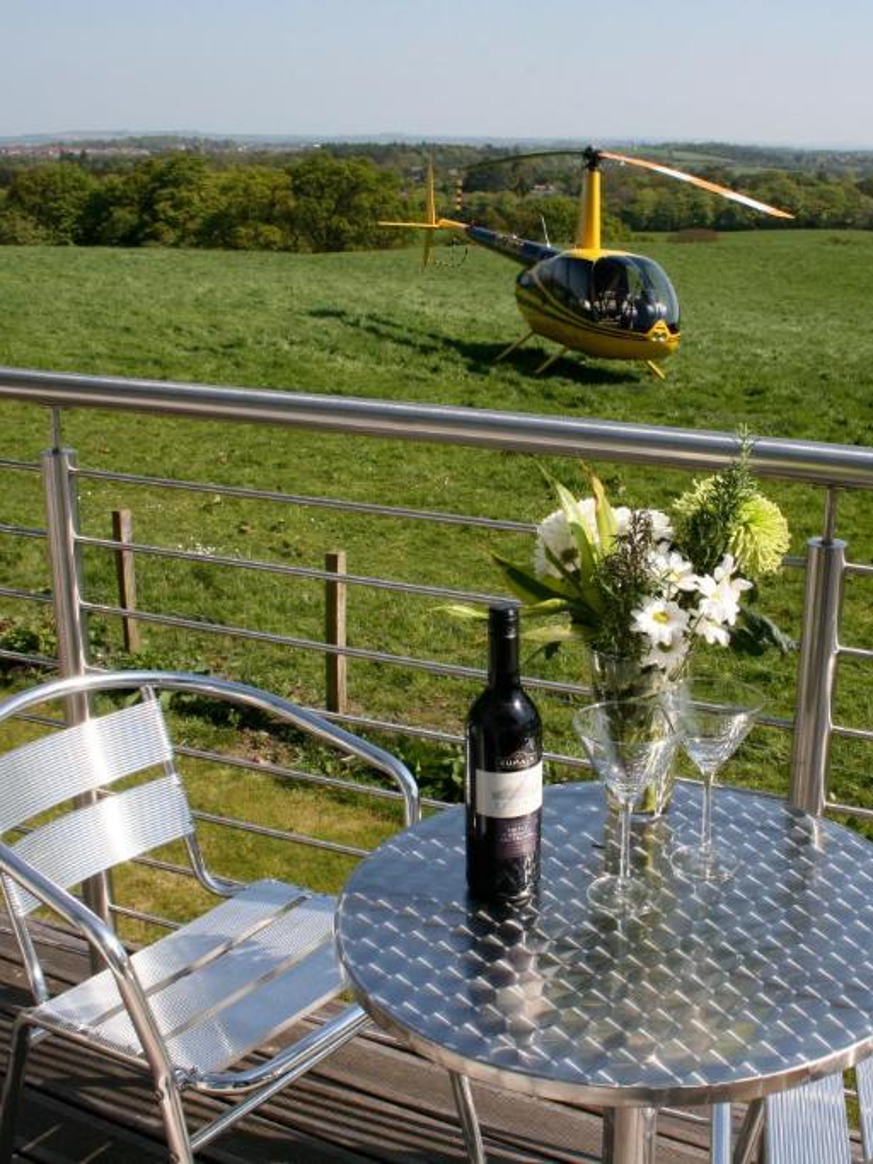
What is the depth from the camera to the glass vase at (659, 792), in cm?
164.1
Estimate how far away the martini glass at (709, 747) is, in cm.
172.9
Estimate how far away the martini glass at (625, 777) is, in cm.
165.7
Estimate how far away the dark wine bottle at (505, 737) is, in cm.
162.3
